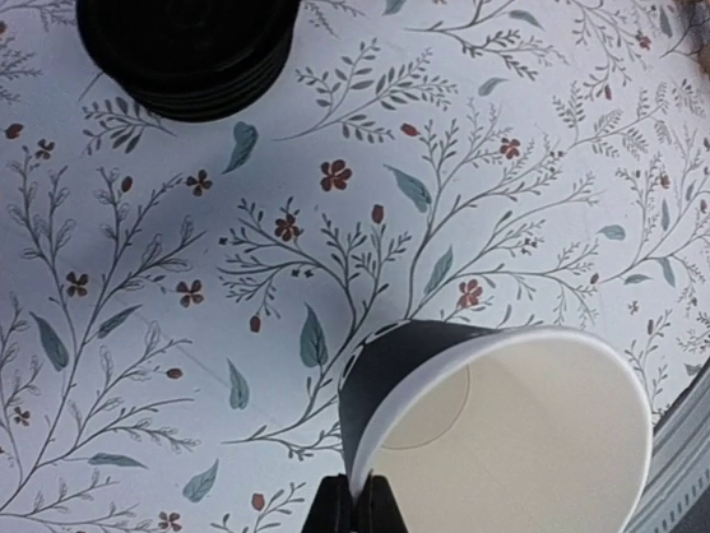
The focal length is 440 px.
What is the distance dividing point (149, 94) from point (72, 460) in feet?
0.644

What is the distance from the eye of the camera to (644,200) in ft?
0.849

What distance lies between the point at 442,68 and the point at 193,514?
0.288m

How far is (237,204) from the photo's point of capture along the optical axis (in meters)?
0.207

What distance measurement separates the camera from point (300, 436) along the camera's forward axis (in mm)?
215

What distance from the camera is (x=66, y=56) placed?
0.186m

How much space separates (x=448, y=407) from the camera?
174 millimetres

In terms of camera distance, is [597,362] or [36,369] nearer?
[597,362]

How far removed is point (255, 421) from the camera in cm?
21.0

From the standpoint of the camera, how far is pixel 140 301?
0.198 m

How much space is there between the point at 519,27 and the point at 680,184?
0.173 metres

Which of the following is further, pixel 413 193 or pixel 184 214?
pixel 413 193

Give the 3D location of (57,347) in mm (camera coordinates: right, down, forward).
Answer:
(-156, 42, 189)

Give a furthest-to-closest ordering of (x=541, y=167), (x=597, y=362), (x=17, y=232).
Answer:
(x=541, y=167) > (x=17, y=232) > (x=597, y=362)

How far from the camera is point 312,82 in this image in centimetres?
21.3

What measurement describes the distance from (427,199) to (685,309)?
233 millimetres

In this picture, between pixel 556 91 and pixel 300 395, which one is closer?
pixel 300 395

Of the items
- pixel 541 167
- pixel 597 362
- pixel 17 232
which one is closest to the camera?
pixel 597 362

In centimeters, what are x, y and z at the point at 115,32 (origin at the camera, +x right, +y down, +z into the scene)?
(-9.1, -8.9, 13.2)

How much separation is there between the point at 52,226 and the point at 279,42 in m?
0.149

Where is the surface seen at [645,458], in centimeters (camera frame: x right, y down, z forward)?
(7.9, 5.2, 9.2)

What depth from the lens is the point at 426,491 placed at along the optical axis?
0.141 m

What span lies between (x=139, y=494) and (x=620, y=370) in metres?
0.236
